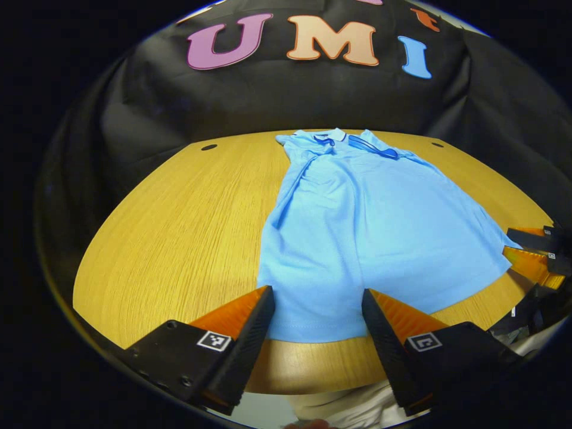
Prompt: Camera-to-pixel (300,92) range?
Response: approx. 0.525 m

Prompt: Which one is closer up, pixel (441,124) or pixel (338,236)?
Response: pixel (338,236)

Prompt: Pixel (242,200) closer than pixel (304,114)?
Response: yes

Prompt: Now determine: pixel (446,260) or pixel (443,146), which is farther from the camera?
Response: pixel (443,146)

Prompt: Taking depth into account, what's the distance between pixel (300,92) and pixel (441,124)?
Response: approx. 0.663 m

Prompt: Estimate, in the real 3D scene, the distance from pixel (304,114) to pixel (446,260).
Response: approx. 0.651 m

